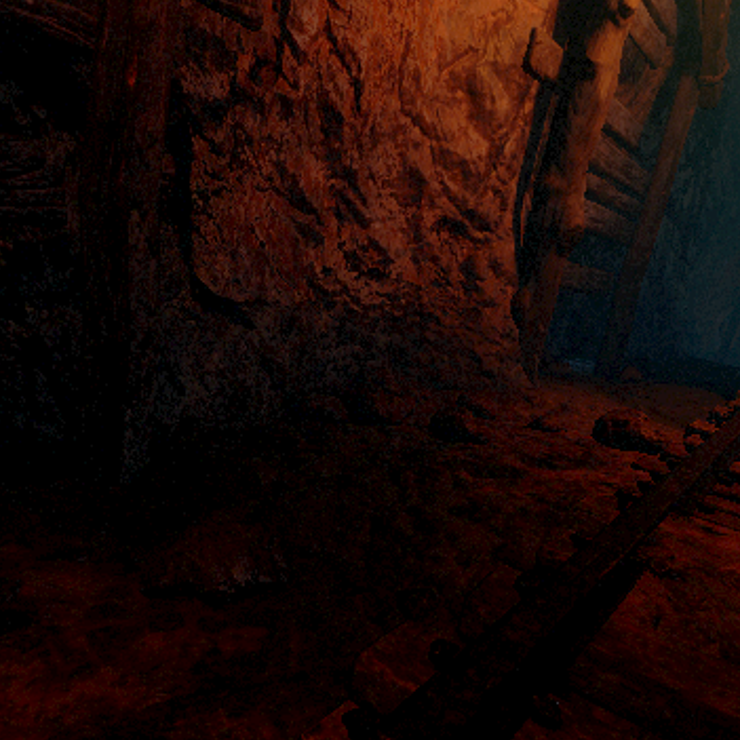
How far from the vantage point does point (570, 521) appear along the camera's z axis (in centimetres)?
212

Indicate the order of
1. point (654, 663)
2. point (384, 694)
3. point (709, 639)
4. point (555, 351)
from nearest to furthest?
point (384, 694)
point (654, 663)
point (709, 639)
point (555, 351)

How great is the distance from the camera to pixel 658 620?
1.58 m

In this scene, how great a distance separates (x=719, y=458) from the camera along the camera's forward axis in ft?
10.4

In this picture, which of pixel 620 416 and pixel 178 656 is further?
pixel 620 416

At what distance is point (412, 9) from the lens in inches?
150

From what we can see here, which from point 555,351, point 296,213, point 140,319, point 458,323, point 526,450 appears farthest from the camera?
point 555,351

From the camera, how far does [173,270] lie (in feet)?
9.55

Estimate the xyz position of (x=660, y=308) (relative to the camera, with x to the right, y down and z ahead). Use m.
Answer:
(4.03, -0.79, 10.08)

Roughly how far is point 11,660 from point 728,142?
1278cm

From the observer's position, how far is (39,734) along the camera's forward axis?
114 cm

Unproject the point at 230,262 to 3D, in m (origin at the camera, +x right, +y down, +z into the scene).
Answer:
(-0.67, -0.49, 3.18)

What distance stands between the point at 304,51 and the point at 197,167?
2.71 ft

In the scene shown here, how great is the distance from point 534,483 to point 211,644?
1459mm

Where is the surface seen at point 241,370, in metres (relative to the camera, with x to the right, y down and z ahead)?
(-0.63, 0.01, 3.23)

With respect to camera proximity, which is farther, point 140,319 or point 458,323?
point 458,323

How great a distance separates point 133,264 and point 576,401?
358cm

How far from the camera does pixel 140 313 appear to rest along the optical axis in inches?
86.3

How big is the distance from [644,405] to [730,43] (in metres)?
5.70

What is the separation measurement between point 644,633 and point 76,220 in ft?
7.79

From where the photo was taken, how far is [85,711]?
1.22 m

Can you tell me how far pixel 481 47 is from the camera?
4.64m

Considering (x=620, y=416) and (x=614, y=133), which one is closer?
(x=620, y=416)
